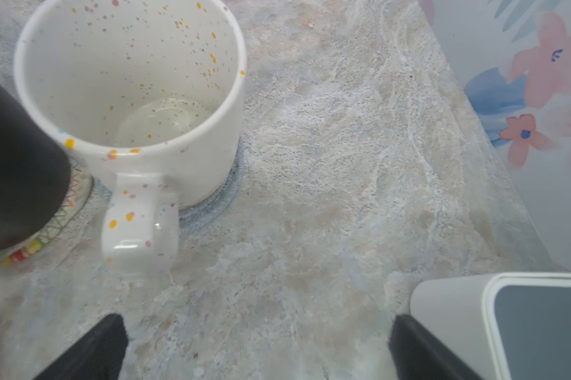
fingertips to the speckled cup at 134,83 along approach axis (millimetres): 125
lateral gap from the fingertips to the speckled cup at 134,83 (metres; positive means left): +0.08
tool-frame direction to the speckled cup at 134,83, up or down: up
